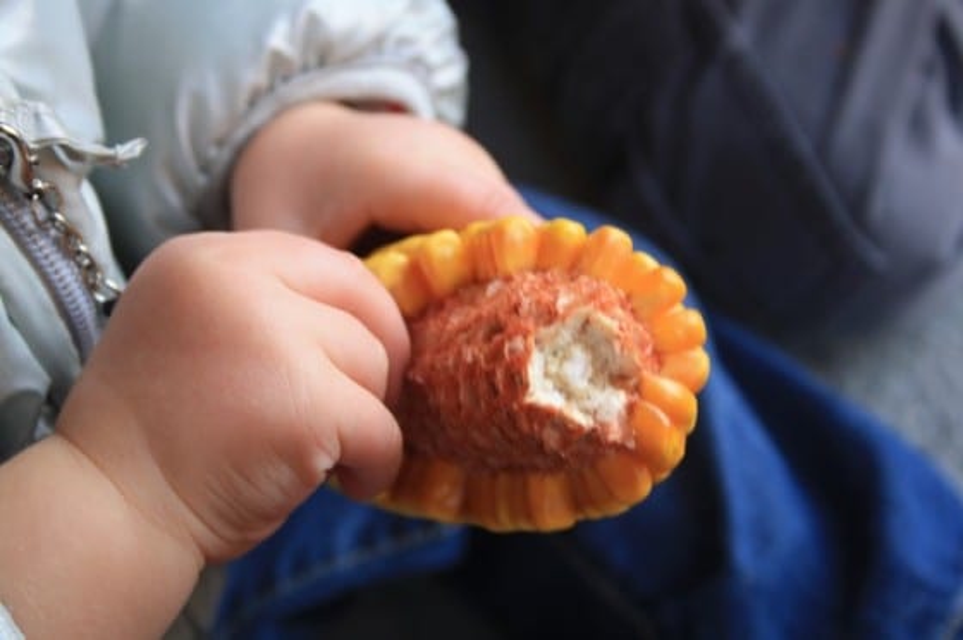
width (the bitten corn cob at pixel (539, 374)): 0.048 metres
